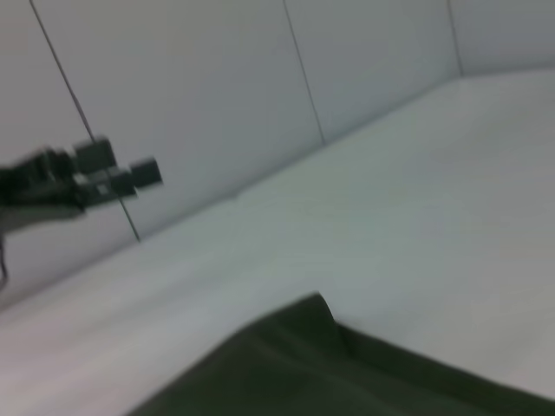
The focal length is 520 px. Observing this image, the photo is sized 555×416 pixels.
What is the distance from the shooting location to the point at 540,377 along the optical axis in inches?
11.81

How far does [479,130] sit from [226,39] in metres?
0.410

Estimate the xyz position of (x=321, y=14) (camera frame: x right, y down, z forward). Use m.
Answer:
(0.068, -0.344, 0.930)

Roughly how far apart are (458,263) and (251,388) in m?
0.200

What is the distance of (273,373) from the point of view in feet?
1.238

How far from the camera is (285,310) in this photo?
452 millimetres

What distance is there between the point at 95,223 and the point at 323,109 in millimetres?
446

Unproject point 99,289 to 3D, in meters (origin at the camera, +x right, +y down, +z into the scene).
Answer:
(-0.225, 0.097, 0.649)

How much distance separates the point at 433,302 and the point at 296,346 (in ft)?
0.358

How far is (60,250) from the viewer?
730 millimetres

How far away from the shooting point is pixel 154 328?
0.509 metres

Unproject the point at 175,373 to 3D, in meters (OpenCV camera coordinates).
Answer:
(-0.085, 0.131, 0.421)

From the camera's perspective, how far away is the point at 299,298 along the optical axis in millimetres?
470

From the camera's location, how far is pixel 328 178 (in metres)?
0.770

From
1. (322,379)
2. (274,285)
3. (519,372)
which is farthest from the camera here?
(274,285)

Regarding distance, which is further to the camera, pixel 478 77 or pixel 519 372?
pixel 478 77

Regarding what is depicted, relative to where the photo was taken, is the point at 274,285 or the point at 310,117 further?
the point at 310,117

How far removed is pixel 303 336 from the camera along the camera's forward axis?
1.337 ft

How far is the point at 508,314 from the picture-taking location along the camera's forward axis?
14.19 inches

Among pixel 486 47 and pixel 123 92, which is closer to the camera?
pixel 123 92

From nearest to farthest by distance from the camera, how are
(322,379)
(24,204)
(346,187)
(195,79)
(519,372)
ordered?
(519,372)
(322,379)
(24,204)
(346,187)
(195,79)

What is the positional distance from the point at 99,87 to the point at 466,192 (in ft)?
1.673

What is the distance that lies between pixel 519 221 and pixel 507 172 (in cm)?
12.6
